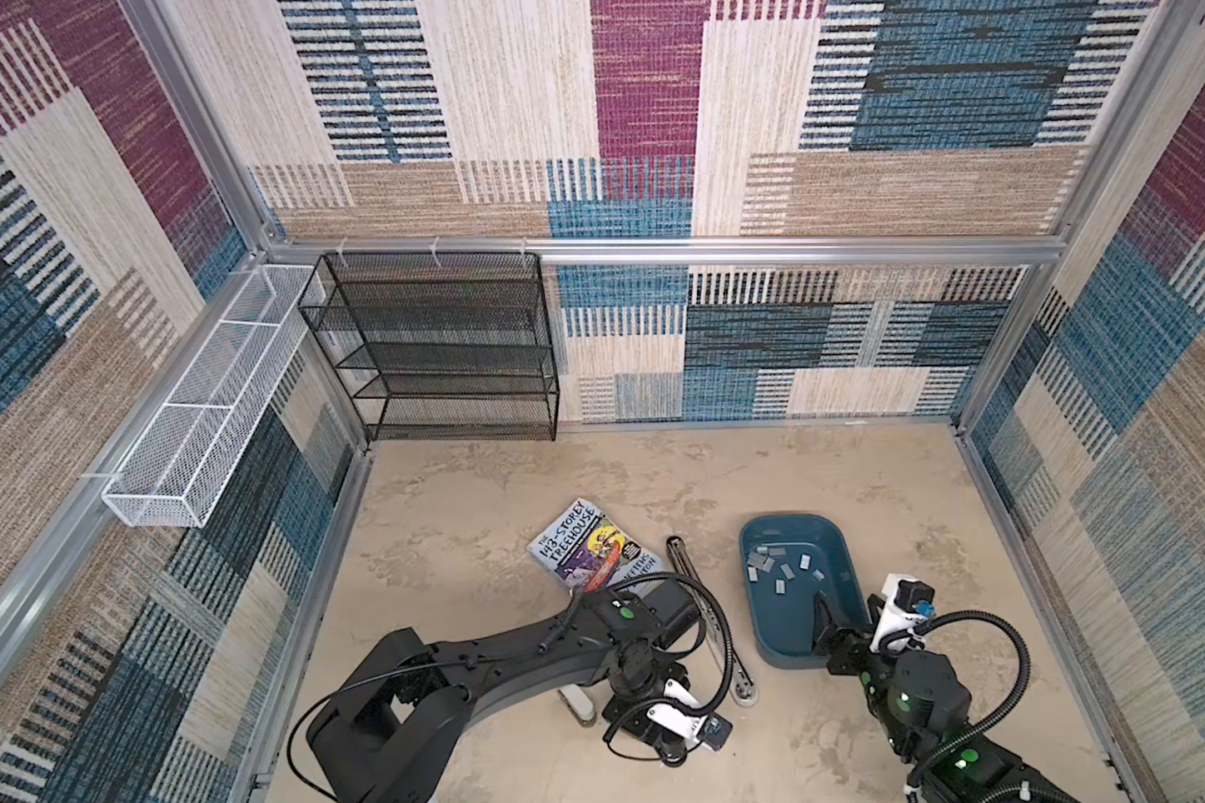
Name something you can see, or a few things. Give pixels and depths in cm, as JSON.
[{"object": "teal plastic tray", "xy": [790, 559], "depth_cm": 102.9}, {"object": "black wire mesh shelf", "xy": [427, 341], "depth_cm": 112.3}, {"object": "staple strips in tray", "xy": [762, 561], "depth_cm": 102.8}, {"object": "white wire mesh basket", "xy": [166, 481], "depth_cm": 70.6}]
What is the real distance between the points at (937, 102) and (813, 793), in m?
0.914
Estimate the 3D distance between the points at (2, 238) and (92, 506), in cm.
25.2
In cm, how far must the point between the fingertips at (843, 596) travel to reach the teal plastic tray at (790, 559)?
20.8
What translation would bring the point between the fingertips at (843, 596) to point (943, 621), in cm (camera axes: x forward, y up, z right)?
-15.1, 0.0, 5.8
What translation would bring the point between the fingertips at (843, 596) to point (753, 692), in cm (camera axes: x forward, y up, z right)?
6.4, -14.6, -10.7
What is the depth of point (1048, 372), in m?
1.025
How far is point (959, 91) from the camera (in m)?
0.818
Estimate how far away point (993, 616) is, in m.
0.644
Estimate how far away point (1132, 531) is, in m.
0.856
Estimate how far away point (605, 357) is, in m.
1.152
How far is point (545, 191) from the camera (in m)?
0.910
